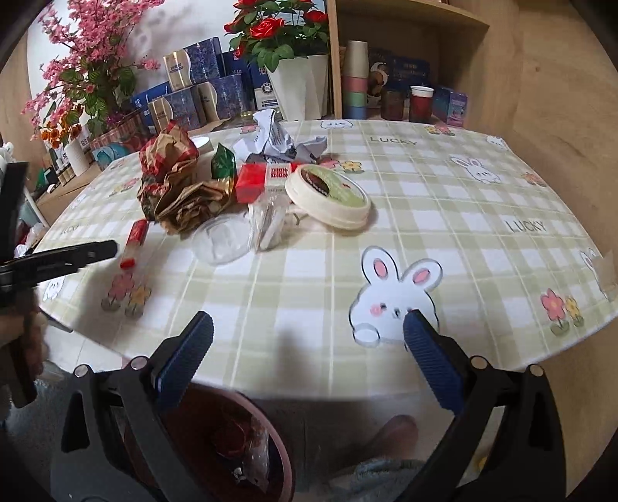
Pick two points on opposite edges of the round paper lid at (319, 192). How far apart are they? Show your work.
Actual size ≈ 8.2 cm
Endpoints: (288, 178), (368, 215)
Size in pixels = √((368 - 288)² + (215 - 178)²) = 88 px
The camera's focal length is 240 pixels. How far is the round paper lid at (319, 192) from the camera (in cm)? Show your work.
Depth = focal length × actual size / size in pixels = 240 × 8.2 / 88 = 22.4 cm
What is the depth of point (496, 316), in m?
0.15
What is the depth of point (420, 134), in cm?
43.1
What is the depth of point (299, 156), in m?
0.30
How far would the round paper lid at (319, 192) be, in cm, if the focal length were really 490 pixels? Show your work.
Depth = focal length × actual size / size in pixels = 490 × 8.2 / 88 = 45.7 cm
